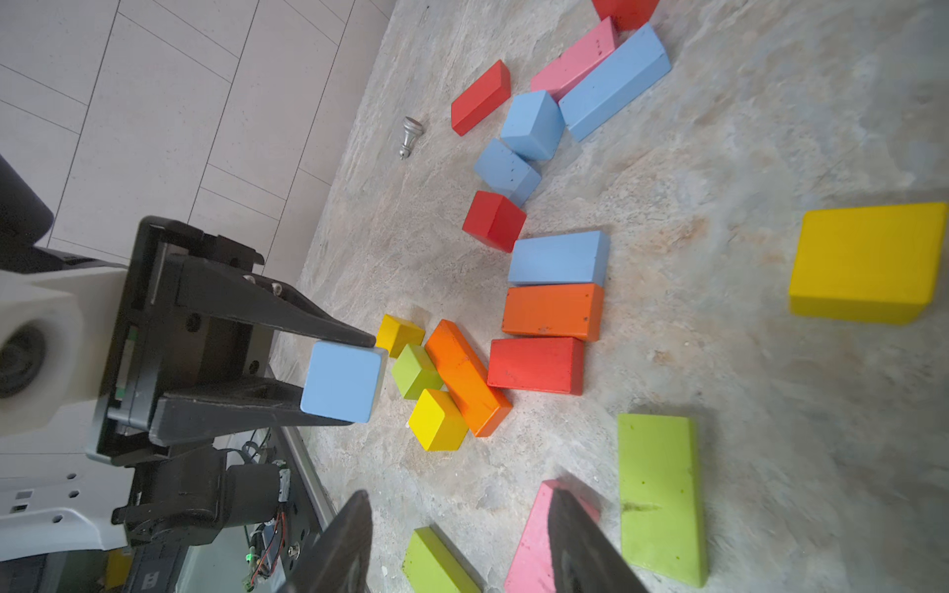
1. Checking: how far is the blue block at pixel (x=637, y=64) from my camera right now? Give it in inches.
About 7.9 in
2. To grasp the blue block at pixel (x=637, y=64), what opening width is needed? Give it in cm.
About 3.2 cm
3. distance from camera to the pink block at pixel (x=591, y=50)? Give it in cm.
About 22.7 cm
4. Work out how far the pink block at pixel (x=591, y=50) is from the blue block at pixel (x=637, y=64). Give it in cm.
About 4.3 cm
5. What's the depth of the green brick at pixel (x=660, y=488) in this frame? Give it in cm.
About 14.6 cm
